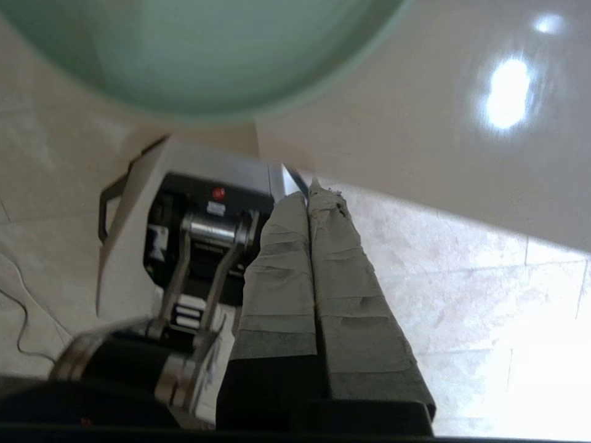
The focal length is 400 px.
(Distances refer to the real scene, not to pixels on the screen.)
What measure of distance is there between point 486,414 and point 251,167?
1414mm

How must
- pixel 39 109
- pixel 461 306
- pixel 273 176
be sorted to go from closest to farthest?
pixel 273 176 < pixel 39 109 < pixel 461 306

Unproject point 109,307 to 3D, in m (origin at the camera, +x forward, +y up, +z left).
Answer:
(1.147, -0.257, 0.555)

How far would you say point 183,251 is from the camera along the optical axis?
3.434ft

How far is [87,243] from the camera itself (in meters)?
1.34

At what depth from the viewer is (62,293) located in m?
1.45

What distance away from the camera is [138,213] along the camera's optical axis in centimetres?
100.1

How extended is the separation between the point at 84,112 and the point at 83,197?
295mm

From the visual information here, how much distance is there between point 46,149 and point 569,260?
164.5cm

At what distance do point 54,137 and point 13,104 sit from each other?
13.6 centimetres

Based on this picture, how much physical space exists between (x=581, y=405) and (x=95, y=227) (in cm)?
190.5

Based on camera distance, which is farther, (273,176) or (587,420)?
(587,420)

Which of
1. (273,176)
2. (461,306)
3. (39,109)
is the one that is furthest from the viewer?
(461,306)

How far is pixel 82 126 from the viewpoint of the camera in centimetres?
110.7

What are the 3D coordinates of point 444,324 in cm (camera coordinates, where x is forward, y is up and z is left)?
(137.7, -35.4, -50.9)

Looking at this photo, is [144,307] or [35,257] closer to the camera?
[144,307]

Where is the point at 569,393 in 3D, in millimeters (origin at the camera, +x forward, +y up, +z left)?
(1512, -644, -1022)

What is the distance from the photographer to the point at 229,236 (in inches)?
41.12

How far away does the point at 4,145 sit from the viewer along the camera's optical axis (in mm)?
1149

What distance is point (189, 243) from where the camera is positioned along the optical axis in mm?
1066

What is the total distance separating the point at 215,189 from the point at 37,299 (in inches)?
40.09

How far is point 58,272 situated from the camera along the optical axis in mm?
1406

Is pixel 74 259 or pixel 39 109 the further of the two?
pixel 74 259
